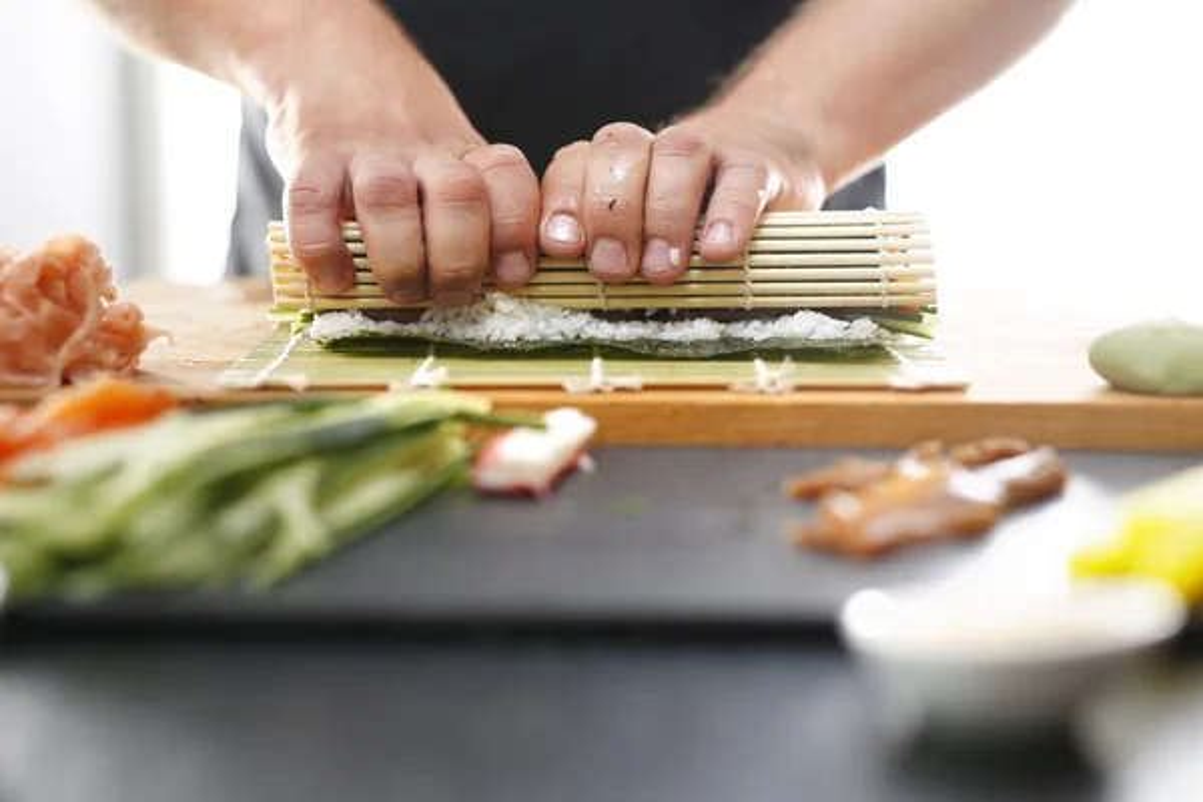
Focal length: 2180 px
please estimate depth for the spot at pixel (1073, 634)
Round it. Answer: 20 in
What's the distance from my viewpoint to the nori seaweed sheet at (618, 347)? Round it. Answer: 31 in
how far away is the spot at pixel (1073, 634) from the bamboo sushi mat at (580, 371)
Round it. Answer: 11 in
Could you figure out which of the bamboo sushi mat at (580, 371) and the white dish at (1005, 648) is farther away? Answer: the bamboo sushi mat
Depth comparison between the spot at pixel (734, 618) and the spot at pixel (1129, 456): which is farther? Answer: the spot at pixel (1129, 456)
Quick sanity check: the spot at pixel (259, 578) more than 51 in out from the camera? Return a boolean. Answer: false
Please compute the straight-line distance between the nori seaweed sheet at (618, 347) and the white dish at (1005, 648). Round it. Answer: 12 in
